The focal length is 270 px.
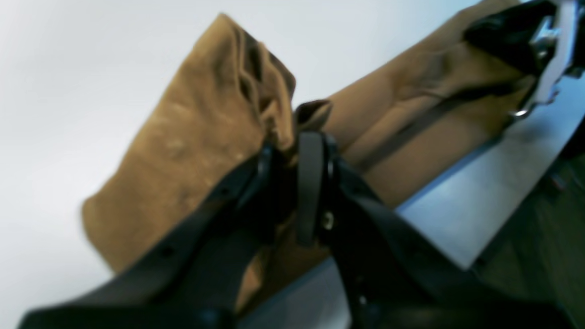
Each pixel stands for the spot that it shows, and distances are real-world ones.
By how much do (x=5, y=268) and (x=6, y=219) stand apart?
0.035 m

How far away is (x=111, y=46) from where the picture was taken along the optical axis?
0.822ft

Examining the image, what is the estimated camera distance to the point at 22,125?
218mm

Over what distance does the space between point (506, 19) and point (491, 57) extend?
1.50 inches

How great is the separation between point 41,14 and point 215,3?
16.0 cm

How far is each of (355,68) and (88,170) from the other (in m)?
0.274

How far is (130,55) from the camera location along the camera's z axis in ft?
0.824

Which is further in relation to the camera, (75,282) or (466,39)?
(466,39)

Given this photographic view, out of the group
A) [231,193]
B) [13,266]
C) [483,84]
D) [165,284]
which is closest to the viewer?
[165,284]

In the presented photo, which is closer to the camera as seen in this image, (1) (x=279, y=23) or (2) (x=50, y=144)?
(2) (x=50, y=144)

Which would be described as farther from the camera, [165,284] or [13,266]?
[13,266]

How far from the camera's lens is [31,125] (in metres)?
0.219

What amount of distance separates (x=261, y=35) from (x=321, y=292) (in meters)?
0.264

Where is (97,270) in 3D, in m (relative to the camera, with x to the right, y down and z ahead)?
(-0.142, 0.077, 0.198)

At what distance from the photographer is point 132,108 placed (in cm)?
23.5

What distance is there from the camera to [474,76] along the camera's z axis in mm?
281

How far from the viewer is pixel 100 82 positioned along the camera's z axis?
23.9 centimetres

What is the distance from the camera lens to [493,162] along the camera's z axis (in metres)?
0.295

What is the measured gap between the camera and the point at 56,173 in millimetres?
210

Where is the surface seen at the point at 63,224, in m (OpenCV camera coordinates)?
(-0.168, 0.044, 0.201)

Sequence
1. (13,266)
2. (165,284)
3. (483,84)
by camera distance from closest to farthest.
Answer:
(165,284)
(13,266)
(483,84)

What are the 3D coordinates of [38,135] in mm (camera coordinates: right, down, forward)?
(-202, -23, 217)

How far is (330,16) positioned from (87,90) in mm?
263
